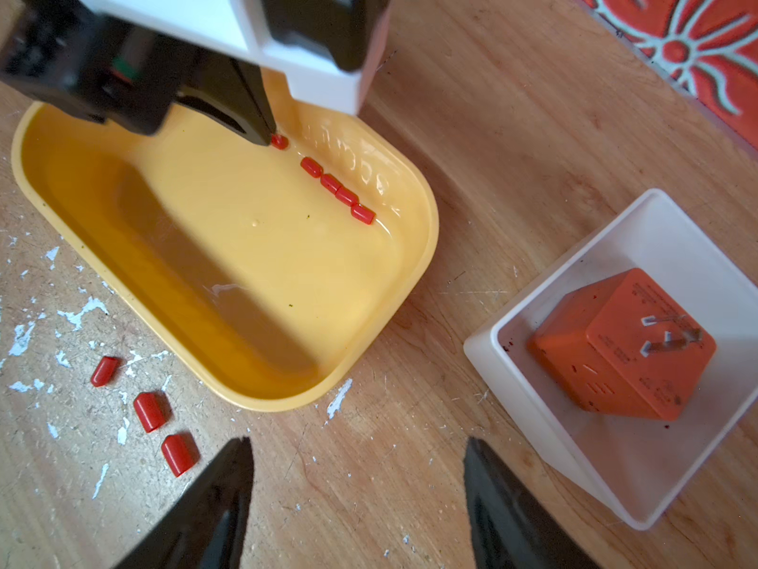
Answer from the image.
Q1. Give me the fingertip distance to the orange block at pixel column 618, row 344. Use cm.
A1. 16.4 centimetres

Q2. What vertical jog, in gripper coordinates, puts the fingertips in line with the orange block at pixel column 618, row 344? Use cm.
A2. down 2.2 centimetres

